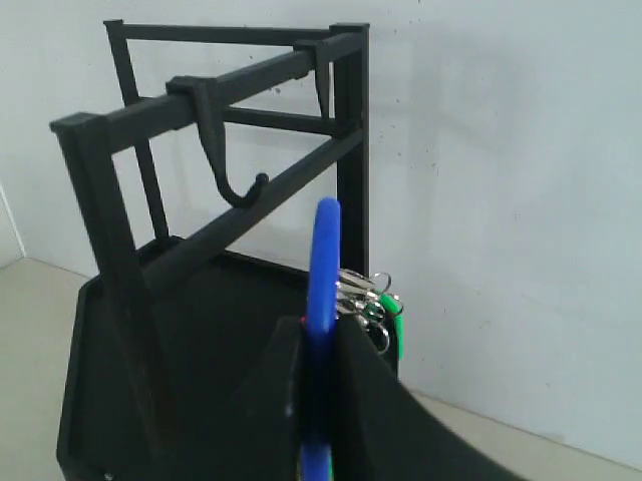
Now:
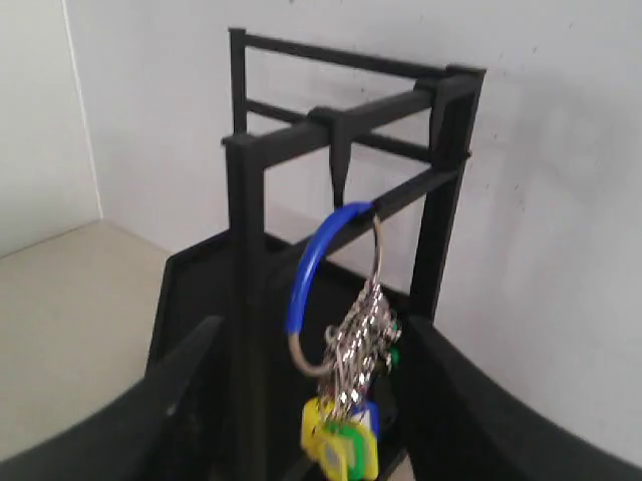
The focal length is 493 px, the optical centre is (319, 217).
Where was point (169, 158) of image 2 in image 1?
hidden
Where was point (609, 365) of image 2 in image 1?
[545, 317]
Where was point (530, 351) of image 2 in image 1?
[469, 316]
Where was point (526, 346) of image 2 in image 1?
[465, 312]
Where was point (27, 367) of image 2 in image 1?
out of view
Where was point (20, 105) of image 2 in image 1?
out of view
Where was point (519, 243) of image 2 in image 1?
[440, 210]
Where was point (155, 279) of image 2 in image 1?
hidden
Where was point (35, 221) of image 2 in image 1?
out of view
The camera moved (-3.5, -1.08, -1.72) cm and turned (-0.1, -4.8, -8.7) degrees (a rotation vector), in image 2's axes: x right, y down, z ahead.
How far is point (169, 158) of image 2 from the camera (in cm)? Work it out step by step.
Match in image 1: hidden, so can't triangulate
Estimated depth ≈ 70.3 cm
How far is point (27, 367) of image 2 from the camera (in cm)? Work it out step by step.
Match in image 1: out of view, so can't triangulate
Estimated depth ≈ 60.0 cm
